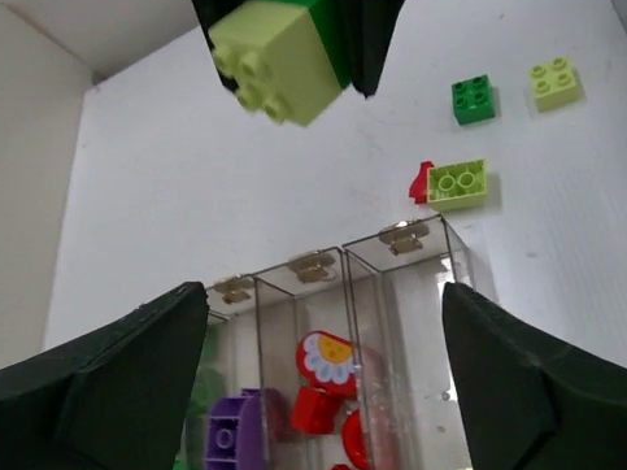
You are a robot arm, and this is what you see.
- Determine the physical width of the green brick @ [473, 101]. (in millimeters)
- Looks like 33mm.
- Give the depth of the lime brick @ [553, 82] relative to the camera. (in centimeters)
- Maybe 40.5cm.
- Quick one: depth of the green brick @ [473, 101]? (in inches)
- It's about 17.0in away.
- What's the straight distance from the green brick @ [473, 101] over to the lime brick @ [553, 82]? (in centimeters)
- About 6.4cm.
